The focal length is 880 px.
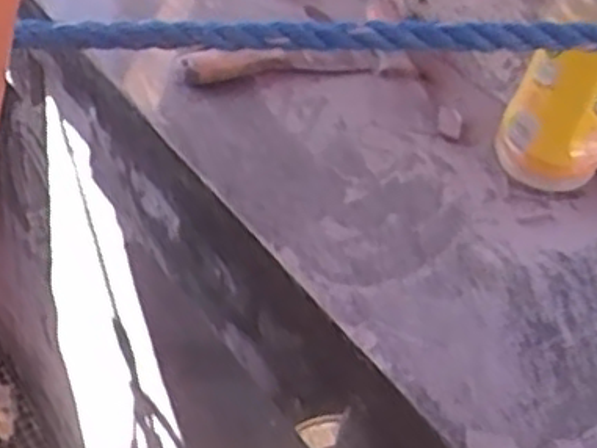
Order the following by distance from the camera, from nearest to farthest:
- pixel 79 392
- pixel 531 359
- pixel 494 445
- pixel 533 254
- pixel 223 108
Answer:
pixel 494 445 → pixel 531 359 → pixel 533 254 → pixel 223 108 → pixel 79 392

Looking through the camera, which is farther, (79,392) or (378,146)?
(79,392)

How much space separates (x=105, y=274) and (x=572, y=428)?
0.77 meters

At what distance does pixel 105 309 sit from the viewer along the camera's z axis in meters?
1.25

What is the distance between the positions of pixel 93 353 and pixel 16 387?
0.42m

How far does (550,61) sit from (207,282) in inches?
12.75

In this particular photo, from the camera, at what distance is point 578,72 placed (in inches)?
26.37

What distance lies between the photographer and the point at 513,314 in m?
0.65

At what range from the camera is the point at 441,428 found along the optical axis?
1.853 feet

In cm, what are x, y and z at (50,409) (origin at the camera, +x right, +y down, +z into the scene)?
(-48.0, 36.1, 166.4)

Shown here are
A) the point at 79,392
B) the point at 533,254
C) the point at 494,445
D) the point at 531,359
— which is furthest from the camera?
the point at 79,392

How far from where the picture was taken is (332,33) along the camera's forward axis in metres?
0.61

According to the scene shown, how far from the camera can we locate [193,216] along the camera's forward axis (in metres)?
0.73

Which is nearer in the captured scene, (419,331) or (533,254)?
(419,331)

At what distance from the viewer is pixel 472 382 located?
0.59m

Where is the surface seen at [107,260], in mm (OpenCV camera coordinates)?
(-263, 51, 1185)

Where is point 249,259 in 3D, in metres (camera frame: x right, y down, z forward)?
(-0.038, 0.027, 0.681)

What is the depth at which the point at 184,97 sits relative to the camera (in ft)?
2.56

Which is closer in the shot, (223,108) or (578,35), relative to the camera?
(578,35)

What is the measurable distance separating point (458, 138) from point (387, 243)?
158mm

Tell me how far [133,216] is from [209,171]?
0.16m

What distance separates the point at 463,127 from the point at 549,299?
0.631 ft

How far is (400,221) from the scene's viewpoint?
2.291 feet
